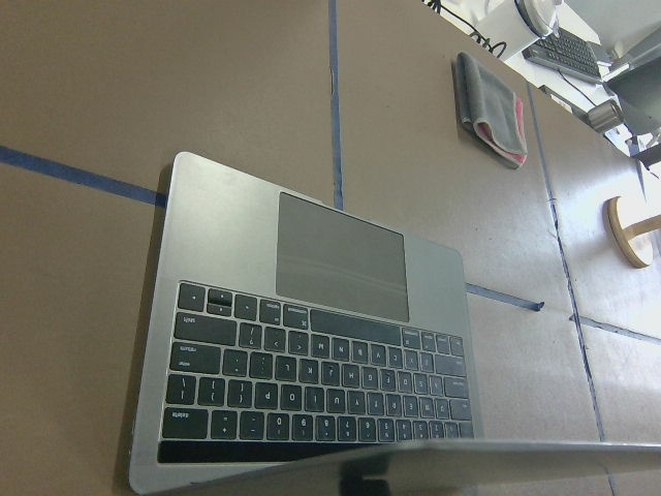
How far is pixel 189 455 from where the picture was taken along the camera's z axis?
0.897 feet

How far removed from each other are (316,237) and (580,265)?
0.488 m

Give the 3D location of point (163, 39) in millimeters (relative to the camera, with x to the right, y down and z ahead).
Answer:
(-127, -161, 366)

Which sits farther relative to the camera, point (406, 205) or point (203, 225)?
point (406, 205)

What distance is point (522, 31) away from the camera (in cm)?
90.2

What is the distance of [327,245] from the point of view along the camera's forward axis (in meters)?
0.392

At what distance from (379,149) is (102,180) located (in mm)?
274

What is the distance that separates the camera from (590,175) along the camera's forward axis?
842 millimetres

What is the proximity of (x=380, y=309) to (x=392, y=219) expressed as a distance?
102 mm

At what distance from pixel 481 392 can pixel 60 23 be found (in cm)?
45.9

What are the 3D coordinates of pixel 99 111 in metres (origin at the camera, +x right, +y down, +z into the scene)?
(-0.152, -0.092, 0.315)

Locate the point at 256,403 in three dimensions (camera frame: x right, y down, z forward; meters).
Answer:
(-0.048, 0.098, 0.309)

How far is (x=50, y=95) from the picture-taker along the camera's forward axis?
0.978 feet

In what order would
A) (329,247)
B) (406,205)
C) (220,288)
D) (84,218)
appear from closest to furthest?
(84,218) → (220,288) → (329,247) → (406,205)

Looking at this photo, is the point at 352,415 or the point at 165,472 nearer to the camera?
the point at 165,472

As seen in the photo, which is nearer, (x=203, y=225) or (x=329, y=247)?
(x=203, y=225)

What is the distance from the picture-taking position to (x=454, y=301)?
472mm

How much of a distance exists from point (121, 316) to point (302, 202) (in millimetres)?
166

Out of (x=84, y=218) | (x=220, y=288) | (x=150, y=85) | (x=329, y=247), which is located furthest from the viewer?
(x=329, y=247)

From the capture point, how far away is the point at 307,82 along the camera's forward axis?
452 millimetres

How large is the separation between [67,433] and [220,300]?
11.2cm

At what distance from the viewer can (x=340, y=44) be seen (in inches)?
19.82

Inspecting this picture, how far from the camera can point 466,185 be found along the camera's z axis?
0.571 meters
